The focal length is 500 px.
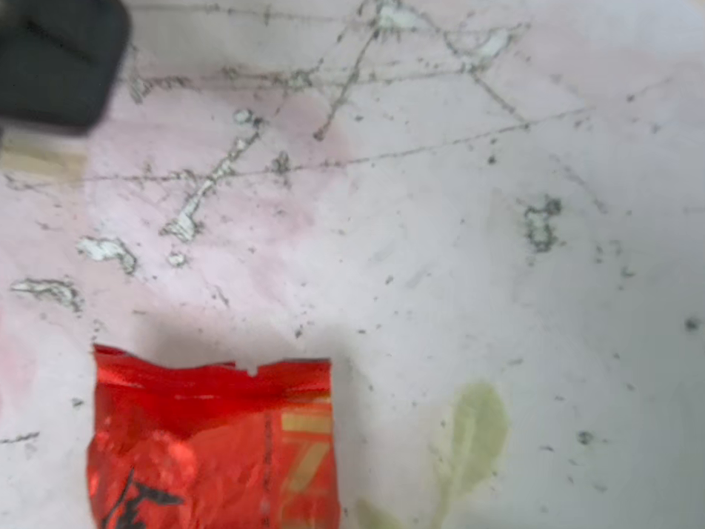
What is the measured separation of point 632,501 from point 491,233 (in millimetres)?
65

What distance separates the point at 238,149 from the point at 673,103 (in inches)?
4.20

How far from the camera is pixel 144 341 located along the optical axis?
121 mm

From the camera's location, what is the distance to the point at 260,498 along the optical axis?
0.09 metres

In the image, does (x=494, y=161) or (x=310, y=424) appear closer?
(x=310, y=424)

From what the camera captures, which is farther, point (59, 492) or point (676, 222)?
point (676, 222)

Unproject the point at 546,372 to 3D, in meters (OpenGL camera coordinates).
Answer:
(0.044, -0.025, -0.132)

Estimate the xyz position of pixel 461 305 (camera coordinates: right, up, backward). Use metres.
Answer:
(0.025, -0.010, -0.133)

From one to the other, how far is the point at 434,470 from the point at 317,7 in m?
0.12

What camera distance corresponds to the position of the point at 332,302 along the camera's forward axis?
5.08 inches

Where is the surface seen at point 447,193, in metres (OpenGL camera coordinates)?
(0.022, 0.016, -0.138)

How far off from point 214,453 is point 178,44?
106mm

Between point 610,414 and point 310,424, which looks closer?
point 310,424

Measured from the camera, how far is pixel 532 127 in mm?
145

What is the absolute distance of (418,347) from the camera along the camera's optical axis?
0.424ft

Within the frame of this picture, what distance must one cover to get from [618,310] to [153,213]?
116mm

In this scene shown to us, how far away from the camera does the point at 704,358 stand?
0.14 metres

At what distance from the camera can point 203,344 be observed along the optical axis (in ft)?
0.40

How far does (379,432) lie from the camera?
0.406 ft

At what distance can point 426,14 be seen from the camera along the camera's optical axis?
0.486 feet

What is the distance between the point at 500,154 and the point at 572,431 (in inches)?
2.54
